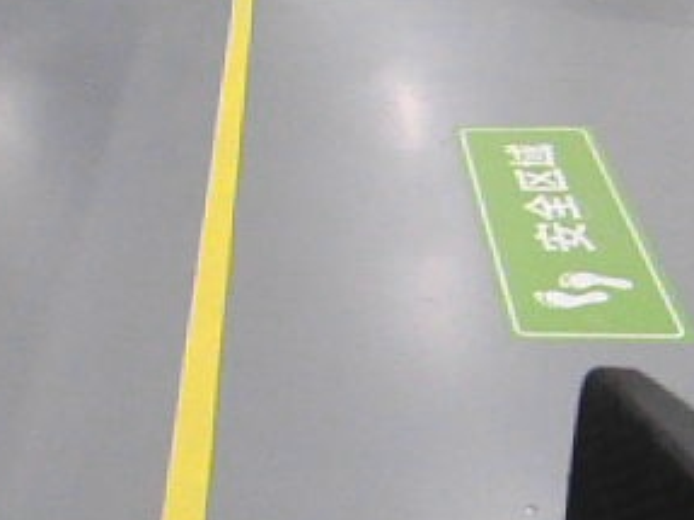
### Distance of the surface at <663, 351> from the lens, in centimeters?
192.8 cm.

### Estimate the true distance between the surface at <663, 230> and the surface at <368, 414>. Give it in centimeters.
78.8 cm.

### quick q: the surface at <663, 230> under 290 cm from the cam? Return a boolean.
True

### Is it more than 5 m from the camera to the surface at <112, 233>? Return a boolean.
False

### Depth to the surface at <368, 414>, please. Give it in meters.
1.767 m.

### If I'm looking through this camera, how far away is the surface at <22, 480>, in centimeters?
160.9 cm.

